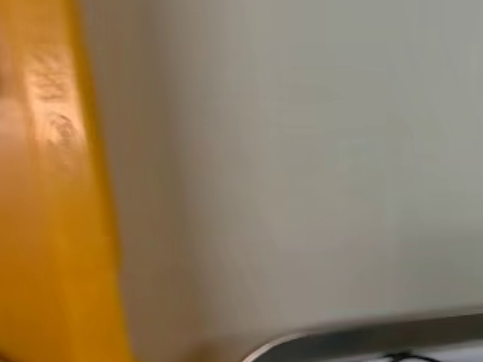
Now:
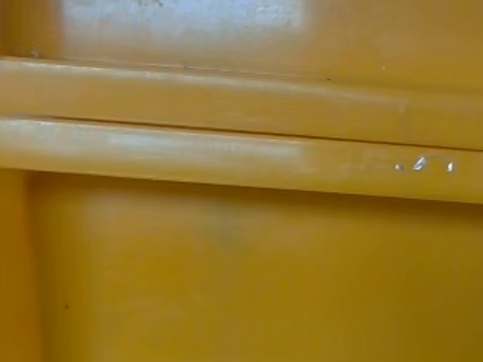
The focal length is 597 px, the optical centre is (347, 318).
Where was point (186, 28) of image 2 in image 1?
out of view
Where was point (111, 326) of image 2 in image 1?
out of view
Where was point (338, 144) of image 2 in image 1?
out of view
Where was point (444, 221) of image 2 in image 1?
out of view
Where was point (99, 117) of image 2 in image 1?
out of view
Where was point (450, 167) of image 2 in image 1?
out of view
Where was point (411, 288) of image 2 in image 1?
out of view
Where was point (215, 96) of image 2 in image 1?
out of view
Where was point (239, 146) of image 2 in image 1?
out of view
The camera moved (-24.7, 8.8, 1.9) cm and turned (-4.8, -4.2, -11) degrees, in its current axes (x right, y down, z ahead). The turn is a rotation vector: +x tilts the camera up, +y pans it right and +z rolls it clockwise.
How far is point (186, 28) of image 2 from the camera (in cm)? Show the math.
Match in image 1: out of view, so can't triangulate
Depth by eye ≈ 22.2 cm
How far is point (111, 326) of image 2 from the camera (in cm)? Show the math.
Match in image 1: out of view, so can't triangulate
Depth by eye ≈ 25.6 cm
